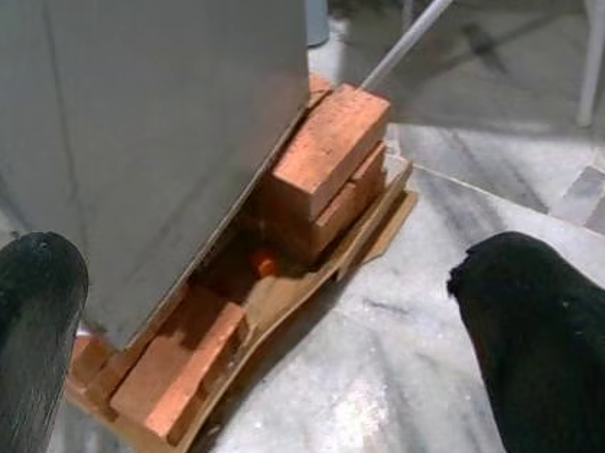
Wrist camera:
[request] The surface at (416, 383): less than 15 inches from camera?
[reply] No.
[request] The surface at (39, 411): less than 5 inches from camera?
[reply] Yes.
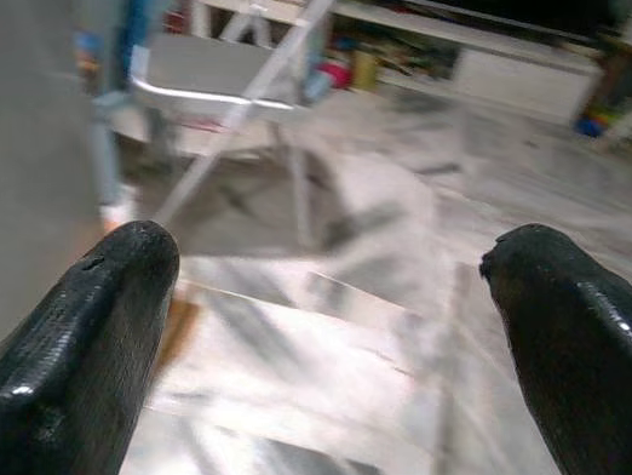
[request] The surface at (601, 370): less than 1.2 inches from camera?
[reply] No.
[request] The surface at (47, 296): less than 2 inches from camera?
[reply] No.
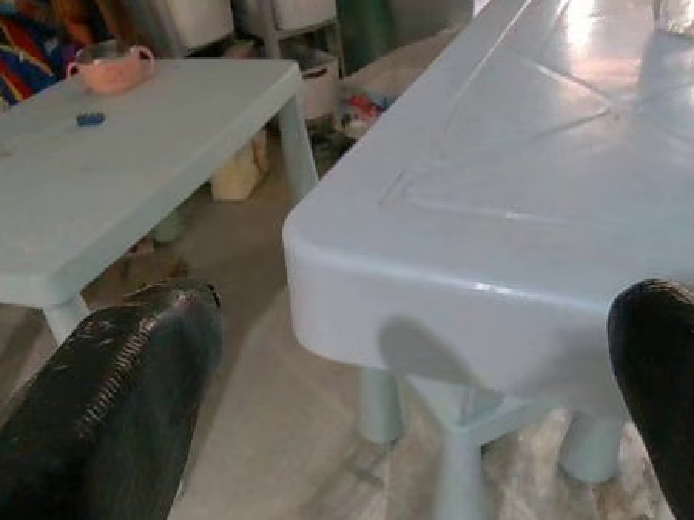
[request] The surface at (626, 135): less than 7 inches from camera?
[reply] No.
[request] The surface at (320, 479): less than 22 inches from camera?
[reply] No.
